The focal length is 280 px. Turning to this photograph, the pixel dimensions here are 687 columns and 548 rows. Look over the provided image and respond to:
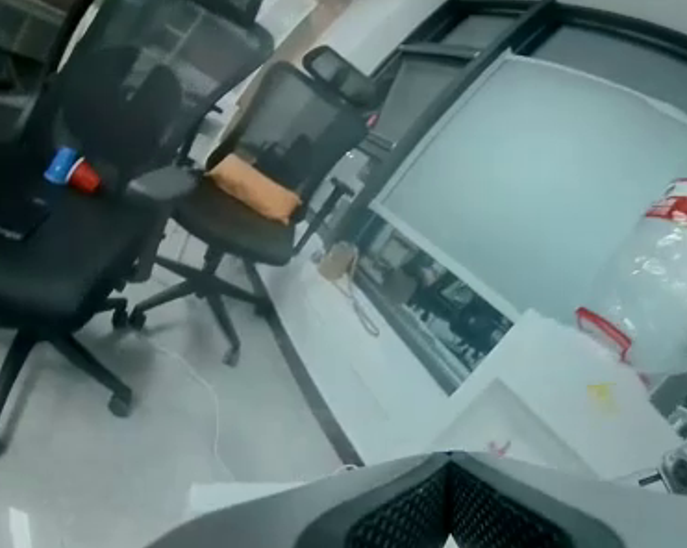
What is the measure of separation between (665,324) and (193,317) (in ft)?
4.732

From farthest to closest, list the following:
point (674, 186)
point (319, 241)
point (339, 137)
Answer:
point (319, 241)
point (339, 137)
point (674, 186)

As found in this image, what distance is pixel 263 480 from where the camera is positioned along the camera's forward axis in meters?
0.722

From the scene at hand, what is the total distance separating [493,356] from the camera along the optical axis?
0.315m

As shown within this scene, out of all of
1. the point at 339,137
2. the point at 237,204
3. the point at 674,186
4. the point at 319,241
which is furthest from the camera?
the point at 319,241

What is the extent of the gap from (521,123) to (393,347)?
124.2 cm

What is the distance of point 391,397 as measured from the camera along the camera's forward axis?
90.0 cm

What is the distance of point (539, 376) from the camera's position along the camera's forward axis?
0.265 m

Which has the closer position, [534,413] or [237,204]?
[534,413]

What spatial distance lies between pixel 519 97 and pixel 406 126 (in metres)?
0.771

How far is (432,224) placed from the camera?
4.397 ft

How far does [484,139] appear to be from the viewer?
4.131 ft

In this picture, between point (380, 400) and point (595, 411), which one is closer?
point (595, 411)

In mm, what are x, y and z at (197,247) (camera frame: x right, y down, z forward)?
(-812, -160, 1604)

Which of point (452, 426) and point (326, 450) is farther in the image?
point (326, 450)

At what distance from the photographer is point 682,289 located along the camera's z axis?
0.650 feet

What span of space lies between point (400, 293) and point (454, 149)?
2.704 ft

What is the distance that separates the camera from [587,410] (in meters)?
0.214

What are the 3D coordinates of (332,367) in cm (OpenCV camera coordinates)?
(-5.4, 35.8, 107.5)

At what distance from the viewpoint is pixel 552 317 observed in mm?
825

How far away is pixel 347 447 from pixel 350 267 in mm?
839

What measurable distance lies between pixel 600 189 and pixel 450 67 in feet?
4.636

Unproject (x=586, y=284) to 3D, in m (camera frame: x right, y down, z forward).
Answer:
(0.859, 0.006, 0.763)
